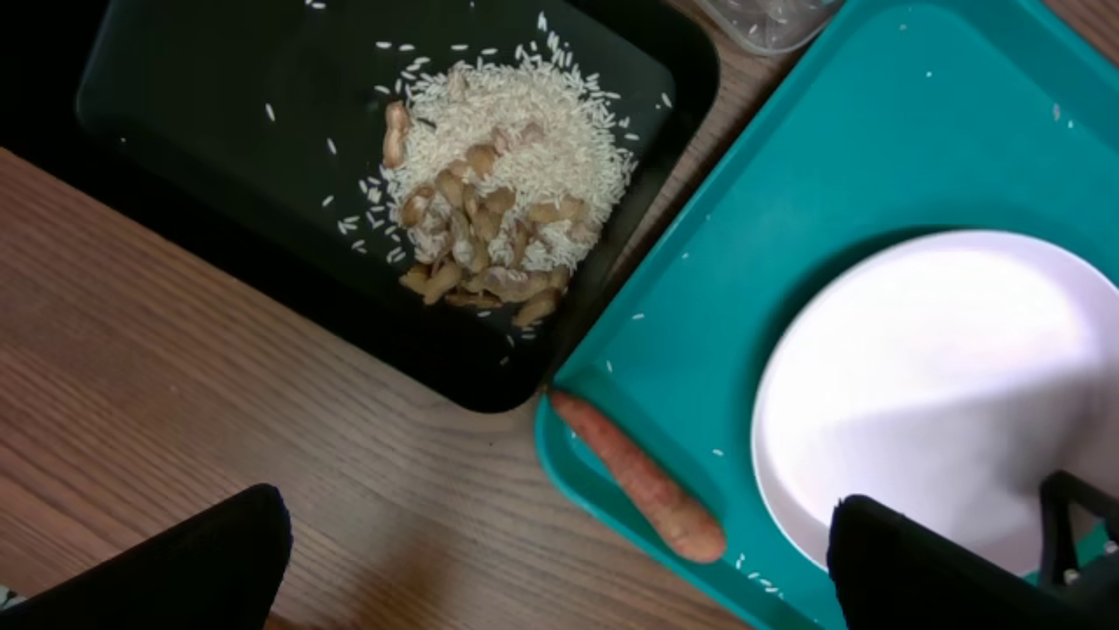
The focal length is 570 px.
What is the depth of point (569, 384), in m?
0.28
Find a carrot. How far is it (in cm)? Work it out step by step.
Pixel: (689, 531)
Opposite edges: (552, 392), (718, 558)
Size in pixels = sqrt((718 - 552)^2 + (558 - 392)^2) = 235 px
True size ≈ 11.9 cm
Depth = focal length * true size / size in pixels = 570 * 11.9 / 235 = 28.9 cm
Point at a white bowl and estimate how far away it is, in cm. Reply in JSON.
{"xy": [938, 394], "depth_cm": 28.3}
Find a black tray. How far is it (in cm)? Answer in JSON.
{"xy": [172, 147], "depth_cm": 27.0}
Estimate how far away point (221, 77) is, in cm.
26.3
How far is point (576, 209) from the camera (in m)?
0.26
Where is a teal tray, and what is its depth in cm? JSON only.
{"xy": [906, 142], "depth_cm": 26.0}
